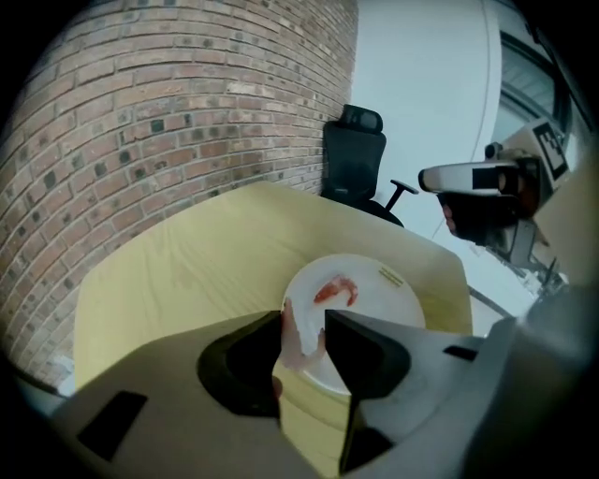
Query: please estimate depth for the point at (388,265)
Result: About 187 mm
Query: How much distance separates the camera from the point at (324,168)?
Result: About 1050 mm
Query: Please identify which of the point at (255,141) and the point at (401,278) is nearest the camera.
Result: The point at (401,278)
